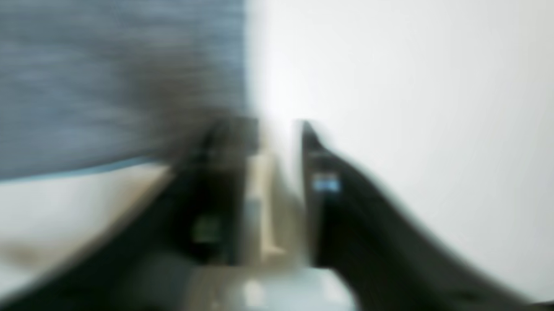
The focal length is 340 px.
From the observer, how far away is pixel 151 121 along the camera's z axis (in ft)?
0.465

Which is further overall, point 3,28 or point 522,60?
point 522,60

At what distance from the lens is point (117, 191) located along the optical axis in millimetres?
146

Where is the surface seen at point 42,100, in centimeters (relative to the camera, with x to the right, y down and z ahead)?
(-10.1, -2.4, 14.5)

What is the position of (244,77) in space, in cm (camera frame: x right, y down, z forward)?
(-1.5, -3.7, 16.2)

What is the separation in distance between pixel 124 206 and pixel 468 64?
18.7 centimetres

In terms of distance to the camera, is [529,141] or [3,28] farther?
[529,141]

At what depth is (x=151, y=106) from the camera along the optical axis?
14.3cm

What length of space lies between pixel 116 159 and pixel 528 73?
222mm

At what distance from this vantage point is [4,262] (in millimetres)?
150

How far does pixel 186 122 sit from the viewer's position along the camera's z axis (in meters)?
0.144

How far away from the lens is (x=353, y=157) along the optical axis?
0.588 ft

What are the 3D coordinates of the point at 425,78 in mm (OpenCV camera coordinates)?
(78, -40, 182)

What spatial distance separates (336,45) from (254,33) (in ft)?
0.132

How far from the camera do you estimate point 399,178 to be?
0.187 meters

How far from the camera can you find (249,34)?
0.160 m

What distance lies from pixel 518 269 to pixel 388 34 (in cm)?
16.8

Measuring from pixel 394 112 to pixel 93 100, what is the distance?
0.146 meters

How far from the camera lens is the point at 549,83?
0.199 m

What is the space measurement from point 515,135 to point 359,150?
0.097m
